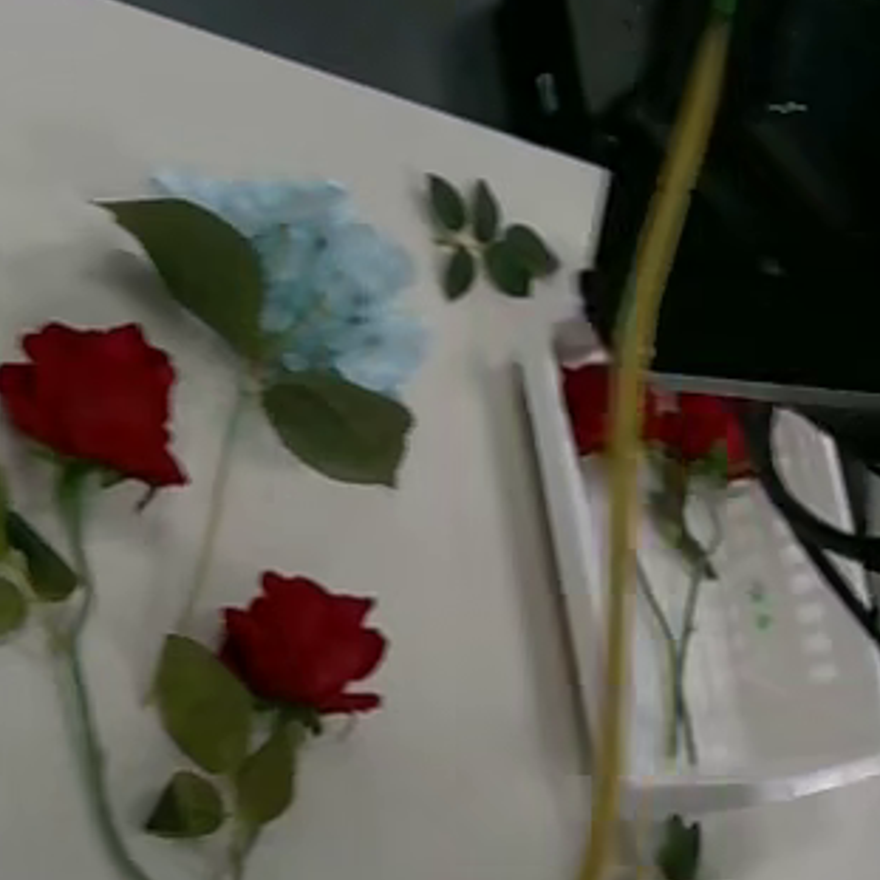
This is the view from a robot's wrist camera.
- the red rose seen at (114, 403) - width: 7.7 cm
- camera range to the blue hydrangea seen at (332, 290): 60.5 cm
